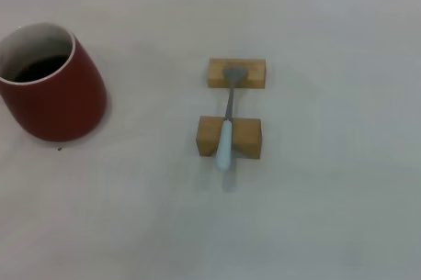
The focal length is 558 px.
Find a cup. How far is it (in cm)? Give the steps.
Location: (50, 83)
Opposite edges: (10, 111), (89, 54)
Span in pixels = sqrt((89 - 10)^2 + (111 - 54)^2) = 97 px
Physical span ≈ 9.1 cm
Distance from the camera = focal length * physical span / span in pixels = 558 * 9.1 / 97 = 52.3 cm
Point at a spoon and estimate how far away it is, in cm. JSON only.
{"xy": [226, 133], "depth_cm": 53.3}
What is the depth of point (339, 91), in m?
0.597
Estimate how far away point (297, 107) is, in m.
0.587
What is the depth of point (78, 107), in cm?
54.0
